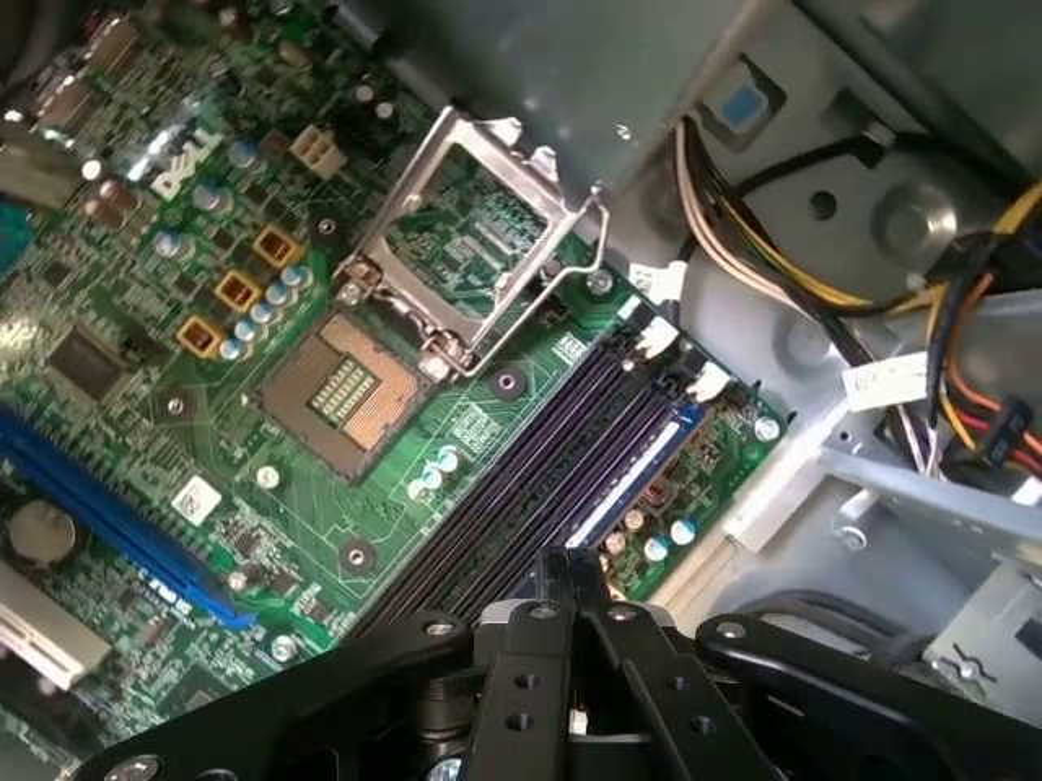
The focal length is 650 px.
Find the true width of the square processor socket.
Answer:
0.041 m
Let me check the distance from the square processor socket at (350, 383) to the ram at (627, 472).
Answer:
0.091 m
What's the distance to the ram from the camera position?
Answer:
0.200 m
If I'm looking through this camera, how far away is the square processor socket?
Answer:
0.204 m
